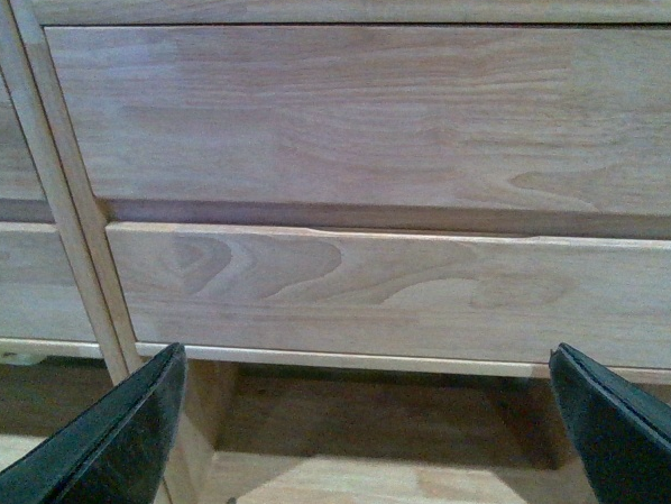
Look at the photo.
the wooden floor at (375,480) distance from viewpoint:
0.736 m.
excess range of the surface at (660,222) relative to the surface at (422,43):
0.069 m.
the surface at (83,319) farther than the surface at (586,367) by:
0.376 m.
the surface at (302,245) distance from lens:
0.397 m.
